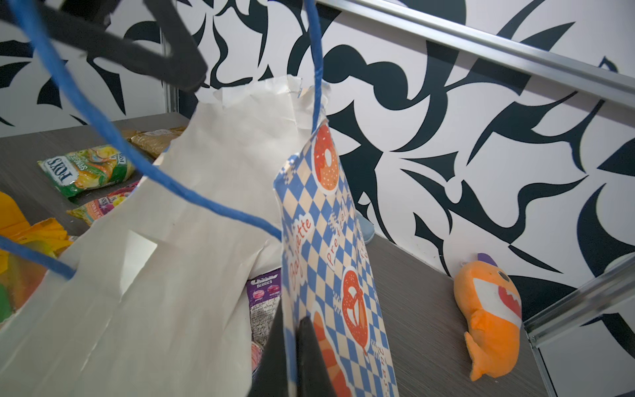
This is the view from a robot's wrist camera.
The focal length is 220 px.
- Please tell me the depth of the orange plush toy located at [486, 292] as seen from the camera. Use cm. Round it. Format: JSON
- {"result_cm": 41}
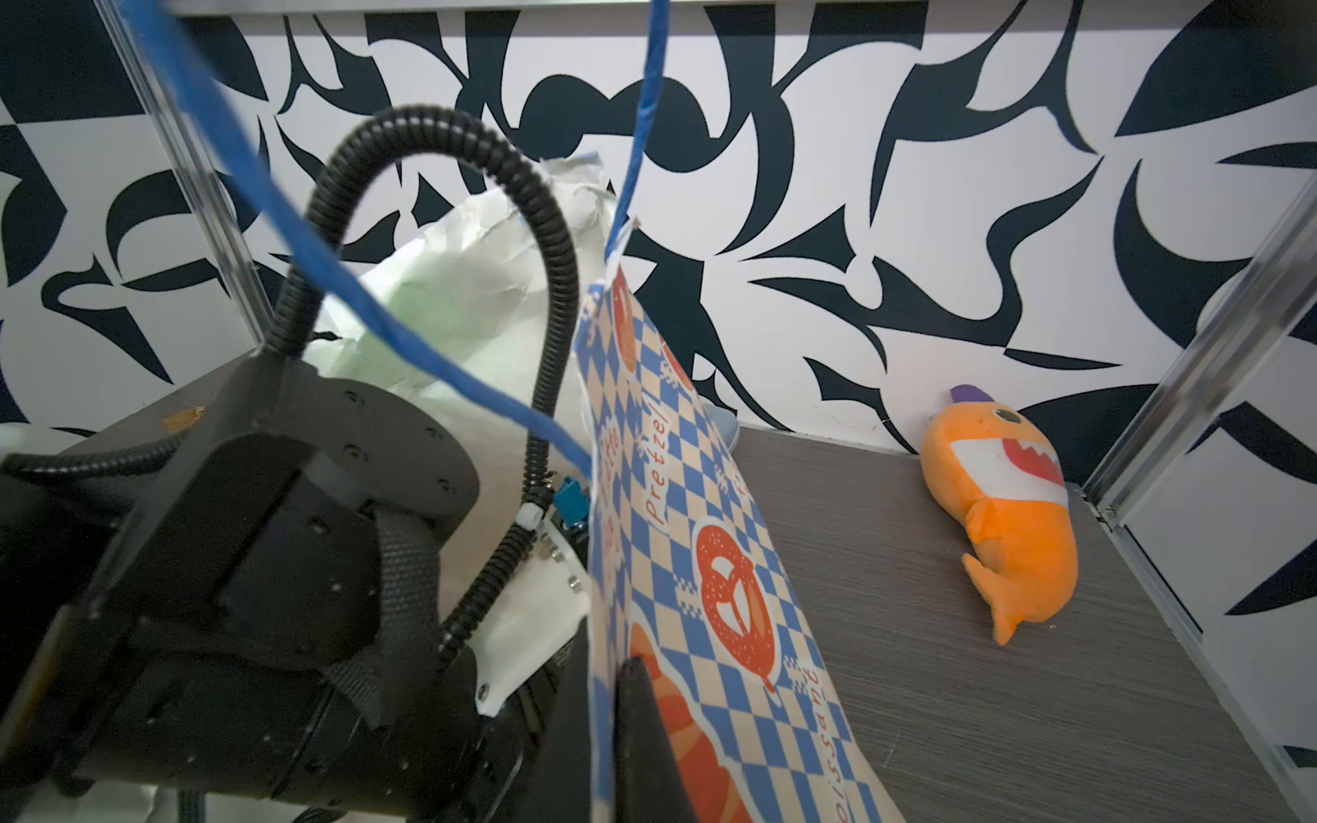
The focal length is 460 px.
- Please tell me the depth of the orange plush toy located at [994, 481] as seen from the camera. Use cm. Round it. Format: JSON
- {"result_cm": 41}
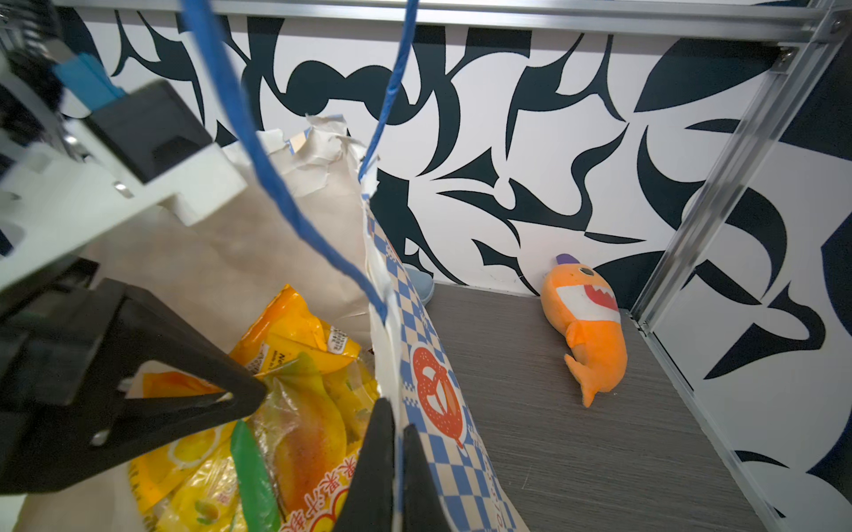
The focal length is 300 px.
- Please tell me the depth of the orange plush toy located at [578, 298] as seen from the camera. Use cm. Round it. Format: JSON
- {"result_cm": 46}
